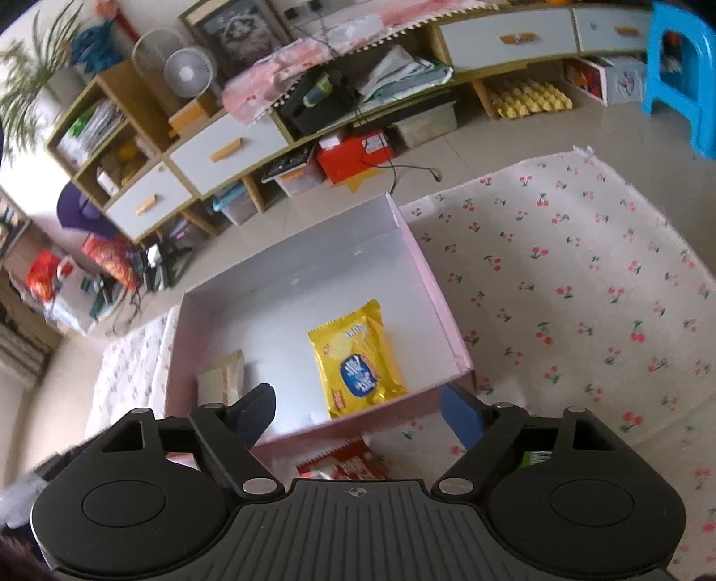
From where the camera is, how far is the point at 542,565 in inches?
1.29

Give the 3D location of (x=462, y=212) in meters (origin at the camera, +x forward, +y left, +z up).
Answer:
(0.306, -0.101, 0.093)

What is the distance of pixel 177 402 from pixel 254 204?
0.994 metres

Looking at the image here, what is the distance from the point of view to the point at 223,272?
327mm

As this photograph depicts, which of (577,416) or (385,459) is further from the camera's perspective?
(385,459)

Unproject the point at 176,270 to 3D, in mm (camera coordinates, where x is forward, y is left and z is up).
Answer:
(1193, 732, 154)

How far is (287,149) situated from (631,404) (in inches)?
40.55

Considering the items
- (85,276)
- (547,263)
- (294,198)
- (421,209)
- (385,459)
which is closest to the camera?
(385,459)

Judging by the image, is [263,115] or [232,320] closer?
[232,320]

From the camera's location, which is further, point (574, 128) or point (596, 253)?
point (574, 128)

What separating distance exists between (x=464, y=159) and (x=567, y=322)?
79.8 centimetres

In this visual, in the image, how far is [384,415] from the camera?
0.198m

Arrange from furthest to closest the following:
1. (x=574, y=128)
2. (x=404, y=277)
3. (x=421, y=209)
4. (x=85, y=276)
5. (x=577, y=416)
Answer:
(x=85, y=276) → (x=574, y=128) → (x=421, y=209) → (x=404, y=277) → (x=577, y=416)

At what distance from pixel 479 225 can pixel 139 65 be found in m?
1.233

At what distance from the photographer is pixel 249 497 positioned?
2.11 inches

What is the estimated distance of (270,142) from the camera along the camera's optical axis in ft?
2.957

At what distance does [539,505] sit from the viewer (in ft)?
0.152

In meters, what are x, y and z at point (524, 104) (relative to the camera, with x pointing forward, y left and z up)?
(0.858, -0.550, 0.678)

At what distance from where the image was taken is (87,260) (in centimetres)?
129.7

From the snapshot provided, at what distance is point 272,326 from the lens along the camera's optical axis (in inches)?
12.59

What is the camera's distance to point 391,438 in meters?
0.216

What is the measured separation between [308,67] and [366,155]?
0.338 meters

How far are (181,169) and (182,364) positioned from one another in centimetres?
89.7
